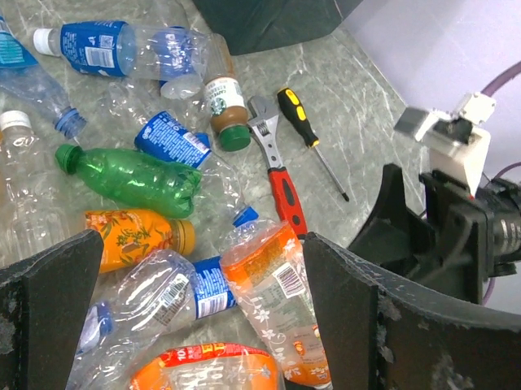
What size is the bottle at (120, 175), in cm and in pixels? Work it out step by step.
Physical size ≈ 15.7 cm
Endpoints: (55, 156), (193, 196)
Size in the image = sqrt((193 - 55)^2 + (196 - 156)^2) = 144 px
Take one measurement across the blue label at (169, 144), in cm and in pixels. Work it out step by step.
Physical size ≈ 7.6 cm
Endpoints: (145, 124), (196, 167)
Size in the image = sqrt((196 - 145)^2 + (167 - 124)^2) = 67 px
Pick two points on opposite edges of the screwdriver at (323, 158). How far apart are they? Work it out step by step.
Physical size ≈ 19.9 cm
Endpoints: (281, 90), (349, 200)
Size in the image = sqrt((349 - 281)^2 + (200 - 90)^2) = 129 px
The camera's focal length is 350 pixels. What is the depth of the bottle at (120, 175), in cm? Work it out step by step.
Depth = focal length * physical size / size in the image = 350 * 15.7 / 144 = 38.2 cm
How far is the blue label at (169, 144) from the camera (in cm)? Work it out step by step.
Depth = focal length * physical size / size in the image = 350 * 7.6 / 67 = 39.7 cm
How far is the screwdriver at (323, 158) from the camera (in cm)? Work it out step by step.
Depth = focal length * physical size / size in the image = 350 * 19.9 / 129 = 54.0 cm
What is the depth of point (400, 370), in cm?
7.2
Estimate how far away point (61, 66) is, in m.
0.449
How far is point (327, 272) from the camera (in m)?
0.119
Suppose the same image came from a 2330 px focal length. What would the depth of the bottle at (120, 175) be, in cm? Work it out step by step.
Depth = focal length * physical size / size in the image = 2330 * 15.7 / 144 = 254.0 cm
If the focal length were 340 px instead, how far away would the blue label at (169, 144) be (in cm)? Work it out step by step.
Depth = focal length * physical size / size in the image = 340 * 7.6 / 67 = 38.6 cm
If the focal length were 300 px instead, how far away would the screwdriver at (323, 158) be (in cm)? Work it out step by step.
Depth = focal length * physical size / size in the image = 300 * 19.9 / 129 = 46.3 cm
